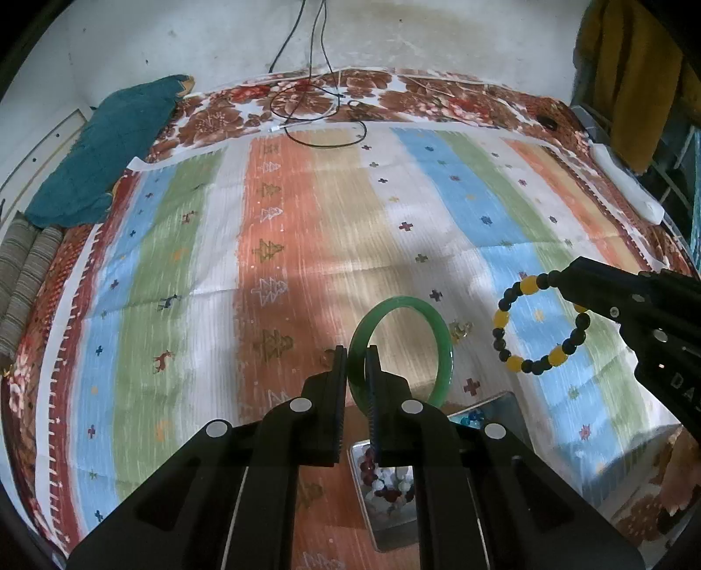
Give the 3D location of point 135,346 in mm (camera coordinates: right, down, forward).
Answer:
(-275, 71, 249)

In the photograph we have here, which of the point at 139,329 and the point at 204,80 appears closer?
the point at 139,329

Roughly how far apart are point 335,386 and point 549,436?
0.923 feet

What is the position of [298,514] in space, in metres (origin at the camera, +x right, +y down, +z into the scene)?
(-0.049, 0.197, 0.170)

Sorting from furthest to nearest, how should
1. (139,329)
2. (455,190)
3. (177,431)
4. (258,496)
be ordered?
(455,190)
(139,329)
(177,431)
(258,496)

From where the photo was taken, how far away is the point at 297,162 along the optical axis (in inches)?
17.77

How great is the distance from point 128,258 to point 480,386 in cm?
53.1

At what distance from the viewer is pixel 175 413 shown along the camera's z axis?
8.35 inches

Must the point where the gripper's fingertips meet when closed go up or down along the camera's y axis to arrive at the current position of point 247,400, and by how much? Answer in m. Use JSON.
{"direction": "down", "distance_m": 0.072}

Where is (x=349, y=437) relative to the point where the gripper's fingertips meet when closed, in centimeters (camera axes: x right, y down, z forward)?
(-0.4, 10.1, 9.0)

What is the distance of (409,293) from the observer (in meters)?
0.310

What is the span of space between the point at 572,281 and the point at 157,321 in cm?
39.7

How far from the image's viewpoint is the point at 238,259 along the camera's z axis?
0.324 metres

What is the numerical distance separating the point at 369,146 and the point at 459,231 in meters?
0.271

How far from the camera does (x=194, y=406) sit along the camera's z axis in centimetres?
22.0

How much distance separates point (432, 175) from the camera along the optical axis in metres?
0.449

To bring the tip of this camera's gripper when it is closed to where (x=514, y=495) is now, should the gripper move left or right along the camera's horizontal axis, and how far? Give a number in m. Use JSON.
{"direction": "right", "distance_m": 0.037}

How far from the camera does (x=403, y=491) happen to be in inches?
7.42

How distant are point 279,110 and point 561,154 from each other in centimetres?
90.4

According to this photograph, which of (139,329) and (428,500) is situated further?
(139,329)

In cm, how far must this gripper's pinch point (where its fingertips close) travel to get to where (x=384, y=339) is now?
15.3

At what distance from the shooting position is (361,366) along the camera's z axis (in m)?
0.118

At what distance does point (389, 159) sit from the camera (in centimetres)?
46.9

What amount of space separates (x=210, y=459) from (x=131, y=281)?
0.389 meters

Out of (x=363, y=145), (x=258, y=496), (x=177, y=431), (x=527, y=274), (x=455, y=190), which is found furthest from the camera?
(x=363, y=145)

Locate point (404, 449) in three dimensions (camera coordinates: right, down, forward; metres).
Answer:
(0.014, 0.045, 0.065)

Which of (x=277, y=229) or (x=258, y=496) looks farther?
(x=277, y=229)
